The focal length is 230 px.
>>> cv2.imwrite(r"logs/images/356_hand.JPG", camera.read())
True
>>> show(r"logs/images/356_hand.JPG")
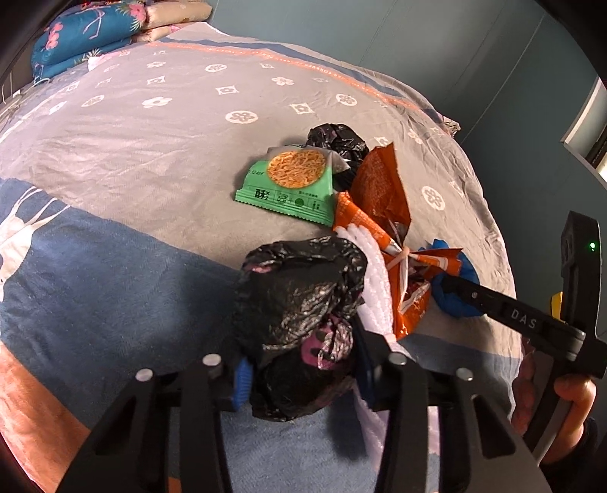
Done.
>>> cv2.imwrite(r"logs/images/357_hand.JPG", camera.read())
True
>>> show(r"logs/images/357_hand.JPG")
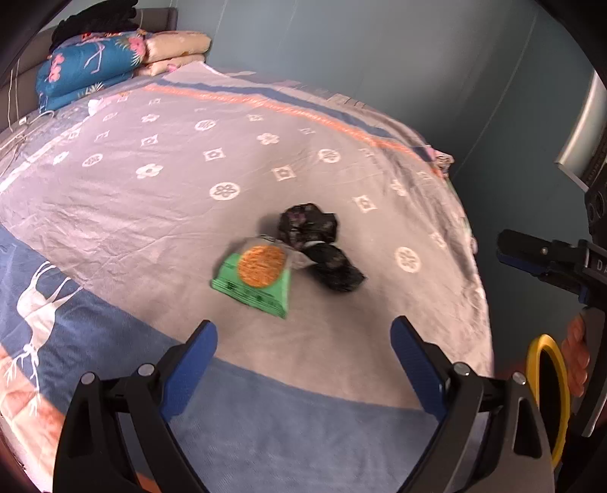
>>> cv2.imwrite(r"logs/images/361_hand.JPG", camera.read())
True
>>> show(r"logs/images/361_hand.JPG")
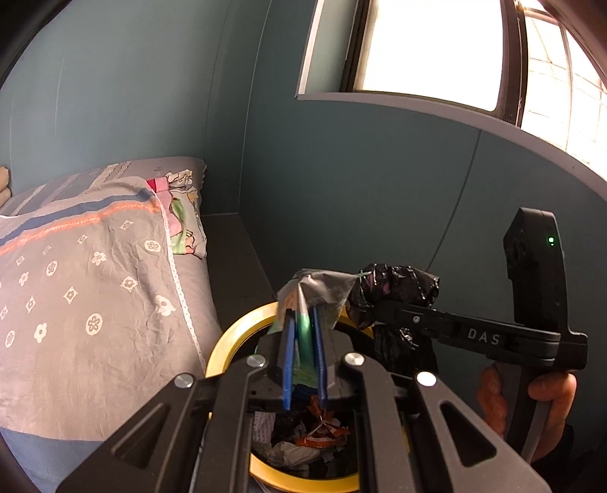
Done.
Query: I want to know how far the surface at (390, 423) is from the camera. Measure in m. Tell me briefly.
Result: It's roughly 0.047 m from the lens.
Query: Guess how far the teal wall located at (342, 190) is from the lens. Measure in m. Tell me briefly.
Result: 0.561 m.
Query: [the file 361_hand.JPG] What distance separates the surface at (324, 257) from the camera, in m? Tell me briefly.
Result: I'd say 0.682 m.
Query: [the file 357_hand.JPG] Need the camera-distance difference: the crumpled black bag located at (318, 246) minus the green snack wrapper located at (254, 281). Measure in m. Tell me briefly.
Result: 0.054 m more distance.
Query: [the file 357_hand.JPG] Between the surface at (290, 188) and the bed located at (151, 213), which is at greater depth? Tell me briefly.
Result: Probably the surface at (290, 188).
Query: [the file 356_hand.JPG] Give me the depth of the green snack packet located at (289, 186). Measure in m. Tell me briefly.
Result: Depth: 0.171 m.
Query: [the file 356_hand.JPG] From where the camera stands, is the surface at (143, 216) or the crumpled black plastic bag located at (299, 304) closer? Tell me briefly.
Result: the crumpled black plastic bag located at (299, 304)
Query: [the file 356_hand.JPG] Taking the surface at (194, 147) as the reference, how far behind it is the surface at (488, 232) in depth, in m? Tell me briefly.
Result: Something like 0.102 m.
